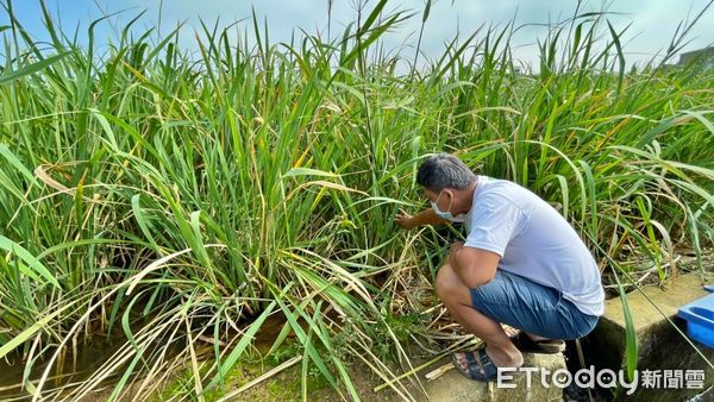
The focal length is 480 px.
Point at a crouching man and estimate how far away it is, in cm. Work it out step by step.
Position in the image: (507, 268)
Edge pixels: (440, 154), (559, 351)
Span in the image = sqrt((559 - 440)^2 + (351 - 154)^2) = 230 px
Real span: about 95.0 cm
Depth = focal length * real span / span in the image = 480 * 95.0 / 230 = 198.3 cm
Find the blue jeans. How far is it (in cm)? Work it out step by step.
Position in the image: (531, 307)
Edge pixels: (471, 289), (594, 327)
Span in the image = sqrt((594 - 471)^2 + (327 - 289)^2) = 129 px
Real span: about 53.0 cm
Depth = focal length * real span / span in the image = 480 * 53.0 / 129 = 197.2 cm
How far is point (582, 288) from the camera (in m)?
1.957
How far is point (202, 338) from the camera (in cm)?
193.2
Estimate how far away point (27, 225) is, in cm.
179.0
